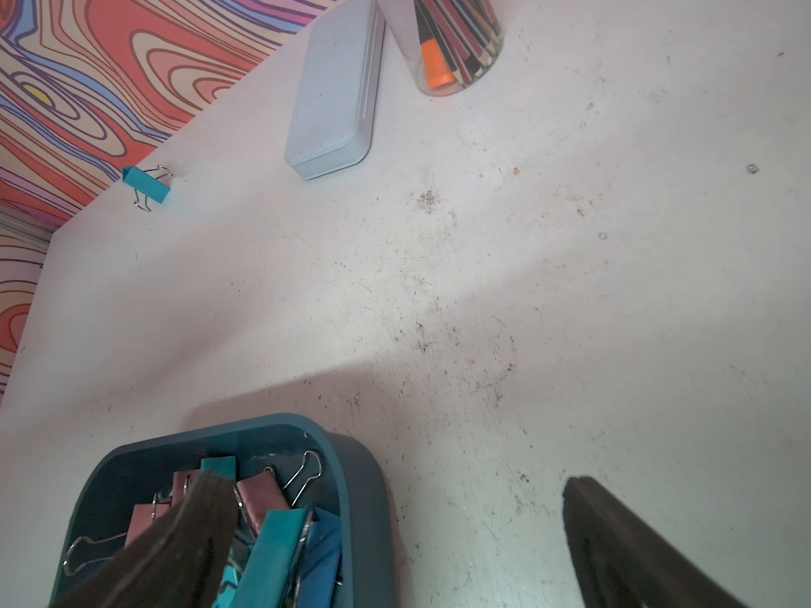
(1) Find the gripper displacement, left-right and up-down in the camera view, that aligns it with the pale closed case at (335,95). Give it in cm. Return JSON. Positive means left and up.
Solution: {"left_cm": 7.2, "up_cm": 11.0}
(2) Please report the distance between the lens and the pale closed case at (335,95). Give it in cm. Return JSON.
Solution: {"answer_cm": 33.9}
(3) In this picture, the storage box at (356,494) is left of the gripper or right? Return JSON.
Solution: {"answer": "left"}
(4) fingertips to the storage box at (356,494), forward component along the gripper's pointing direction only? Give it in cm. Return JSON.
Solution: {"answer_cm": 5.4}
